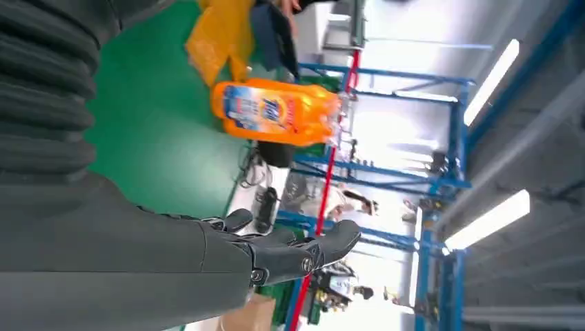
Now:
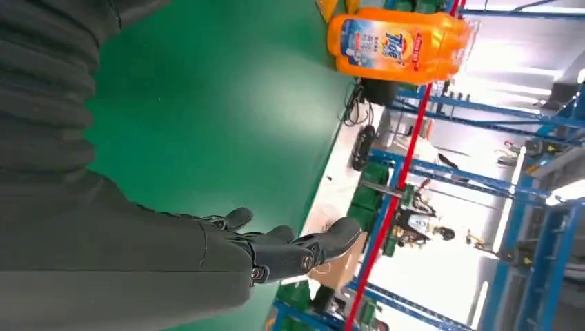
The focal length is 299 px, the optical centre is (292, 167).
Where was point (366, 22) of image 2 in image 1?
[245, 88]
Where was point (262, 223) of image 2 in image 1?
hidden
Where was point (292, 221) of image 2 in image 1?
hidden
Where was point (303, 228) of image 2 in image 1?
hidden
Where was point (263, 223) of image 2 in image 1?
hidden
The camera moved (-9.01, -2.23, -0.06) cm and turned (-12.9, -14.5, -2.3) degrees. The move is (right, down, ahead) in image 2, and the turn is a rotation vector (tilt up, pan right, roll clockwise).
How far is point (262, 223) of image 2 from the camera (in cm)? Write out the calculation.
Match in image 1: hidden, so can't triangulate
Depth by eye ≈ 66.6 cm
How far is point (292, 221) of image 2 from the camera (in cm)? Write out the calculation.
Match in image 1: hidden, so can't triangulate
Depth by eye ≈ 83.7 cm
